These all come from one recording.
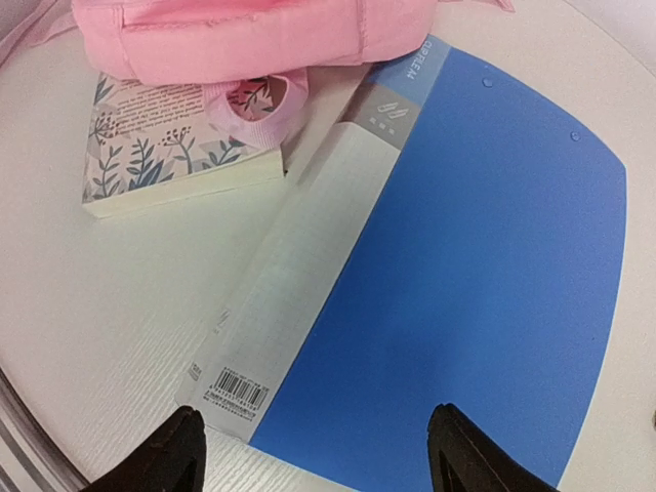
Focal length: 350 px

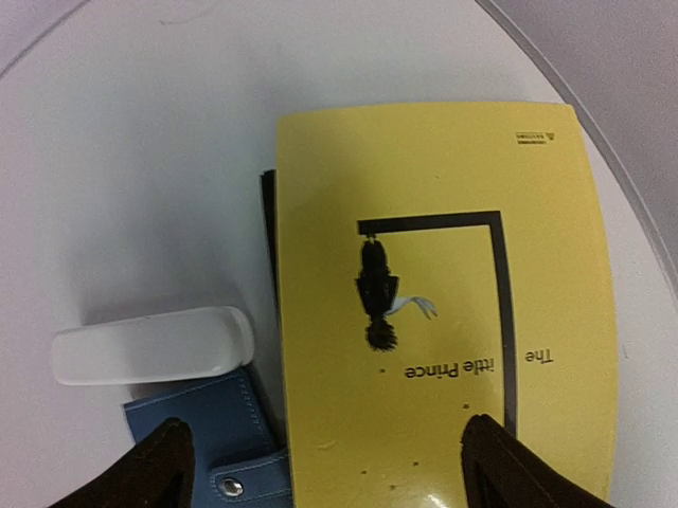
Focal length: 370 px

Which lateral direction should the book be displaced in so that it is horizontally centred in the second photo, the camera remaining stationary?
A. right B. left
B
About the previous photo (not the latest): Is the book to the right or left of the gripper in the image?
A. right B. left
B
